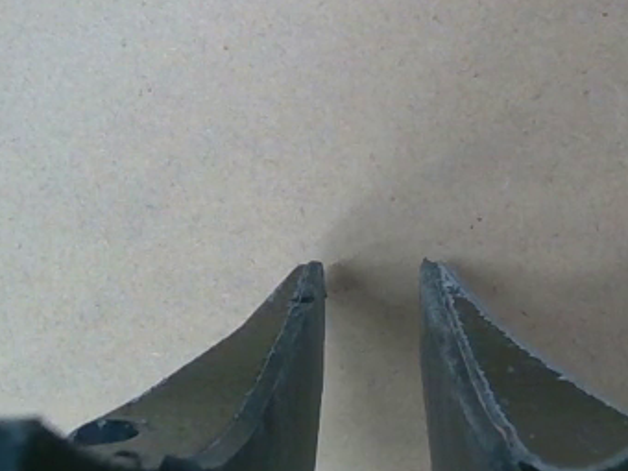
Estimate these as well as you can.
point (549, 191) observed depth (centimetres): 14.4
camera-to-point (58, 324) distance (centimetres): 17.1
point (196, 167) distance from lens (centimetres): 15.8
